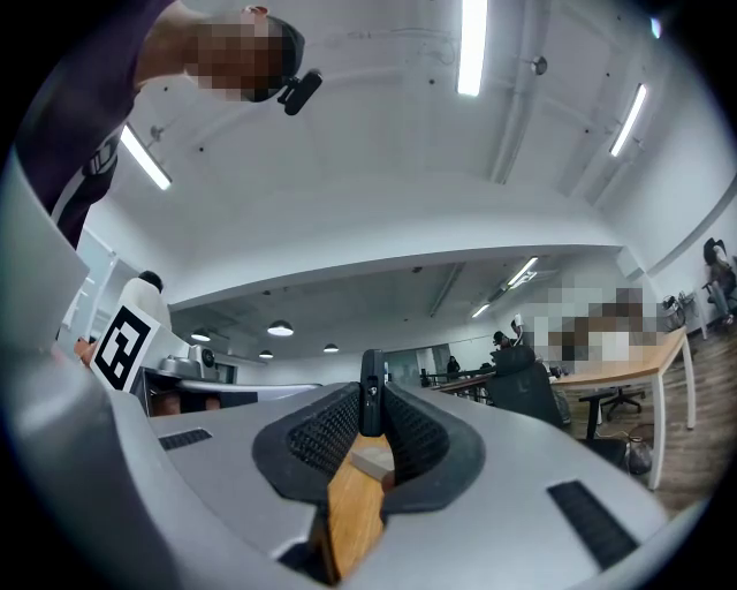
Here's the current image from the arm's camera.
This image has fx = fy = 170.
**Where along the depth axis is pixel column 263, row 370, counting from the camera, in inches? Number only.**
232.9

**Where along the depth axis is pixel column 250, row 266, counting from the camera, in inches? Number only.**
74.8

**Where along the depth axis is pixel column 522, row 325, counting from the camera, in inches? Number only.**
53.3

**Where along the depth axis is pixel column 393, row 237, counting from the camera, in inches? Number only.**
71.9

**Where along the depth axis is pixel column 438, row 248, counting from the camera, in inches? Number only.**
67.0

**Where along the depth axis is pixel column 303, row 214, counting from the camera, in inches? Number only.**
85.4

